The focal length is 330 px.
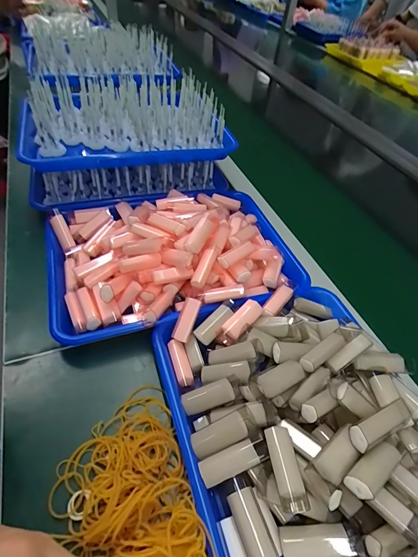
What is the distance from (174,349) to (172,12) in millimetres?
2542

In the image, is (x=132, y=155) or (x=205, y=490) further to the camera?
(x=132, y=155)

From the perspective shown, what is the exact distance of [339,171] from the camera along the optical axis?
6.647 ft

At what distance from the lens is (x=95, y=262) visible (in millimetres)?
420

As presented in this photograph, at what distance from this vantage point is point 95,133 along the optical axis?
20.59 inches

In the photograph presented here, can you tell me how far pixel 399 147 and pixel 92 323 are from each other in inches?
75.82

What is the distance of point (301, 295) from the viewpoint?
0.43 m

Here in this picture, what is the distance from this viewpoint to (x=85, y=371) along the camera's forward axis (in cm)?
37.7

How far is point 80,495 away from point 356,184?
86.24 inches

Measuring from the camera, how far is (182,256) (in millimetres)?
403

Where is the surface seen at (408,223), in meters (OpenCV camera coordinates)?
(1.276, -0.351, 2.123)

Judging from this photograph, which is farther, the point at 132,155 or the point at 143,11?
the point at 143,11

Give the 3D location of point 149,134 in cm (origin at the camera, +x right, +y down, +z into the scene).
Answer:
(-9.7, -23.5, 54.2)

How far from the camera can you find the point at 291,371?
33.2cm

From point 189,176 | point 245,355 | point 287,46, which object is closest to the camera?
point 245,355

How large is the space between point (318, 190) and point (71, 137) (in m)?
1.96

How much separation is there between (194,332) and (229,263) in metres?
0.10

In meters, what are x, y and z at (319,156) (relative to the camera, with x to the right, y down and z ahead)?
(0.663, -0.738, 2.000)

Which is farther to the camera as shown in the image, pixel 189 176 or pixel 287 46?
pixel 287 46

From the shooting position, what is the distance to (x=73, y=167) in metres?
0.48

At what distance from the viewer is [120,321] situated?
0.38m

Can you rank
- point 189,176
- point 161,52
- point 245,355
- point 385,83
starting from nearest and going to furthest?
point 245,355 < point 189,176 < point 161,52 < point 385,83

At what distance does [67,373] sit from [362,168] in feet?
6.77
